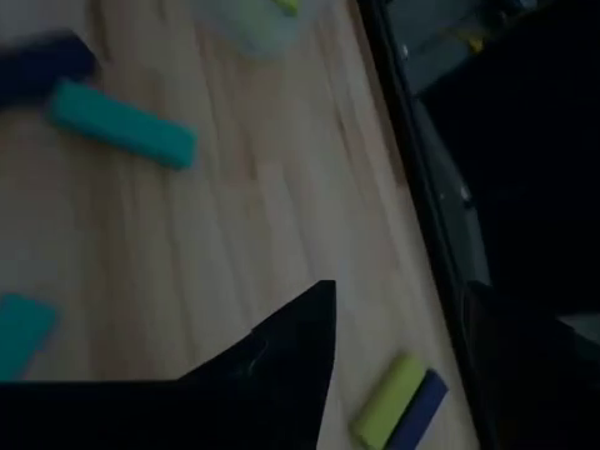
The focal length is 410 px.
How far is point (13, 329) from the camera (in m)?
0.186
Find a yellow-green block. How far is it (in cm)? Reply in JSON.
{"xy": [375, 423], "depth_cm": 28.8}
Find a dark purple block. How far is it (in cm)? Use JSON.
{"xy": [420, 413], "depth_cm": 31.5}
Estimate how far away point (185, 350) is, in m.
0.239
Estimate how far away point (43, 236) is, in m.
0.212
